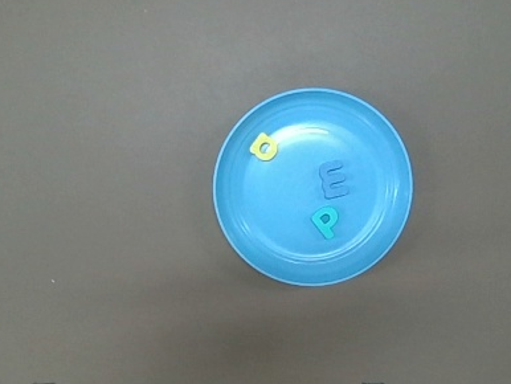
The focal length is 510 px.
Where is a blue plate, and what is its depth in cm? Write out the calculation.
Pixel: (311, 178)
Edges: (213, 187), (412, 187)
Apparent span = 412 − 213 = 199 px
Actual span ≈ 19.7 cm
Distance from the camera = focal length × actual span ÷ apparent span = 510 × 19.7 ÷ 199 = 50.5 cm
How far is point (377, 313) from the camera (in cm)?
54.4
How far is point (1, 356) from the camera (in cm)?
56.6
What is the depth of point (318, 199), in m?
0.53
